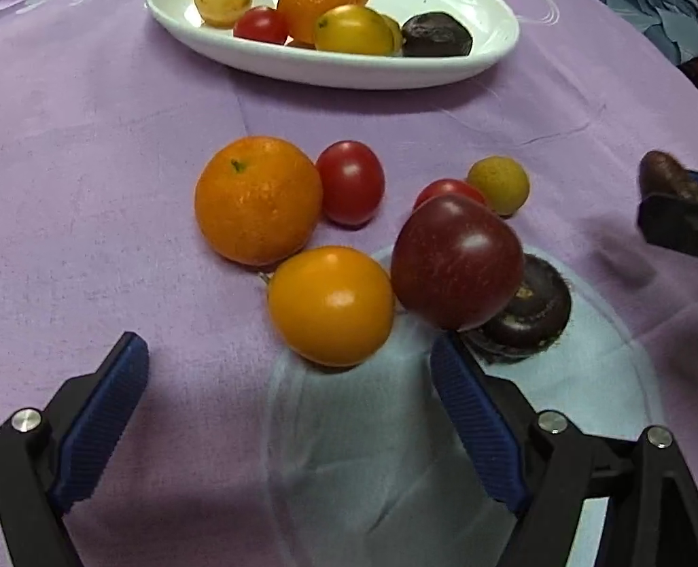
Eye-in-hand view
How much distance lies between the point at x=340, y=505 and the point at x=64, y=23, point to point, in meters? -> 0.342
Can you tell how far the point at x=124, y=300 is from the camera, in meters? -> 0.128
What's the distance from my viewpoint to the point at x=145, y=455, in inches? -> 4.1
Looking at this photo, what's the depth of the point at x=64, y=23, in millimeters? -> 211
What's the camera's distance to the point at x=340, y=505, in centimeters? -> 10.8
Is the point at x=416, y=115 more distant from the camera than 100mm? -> yes
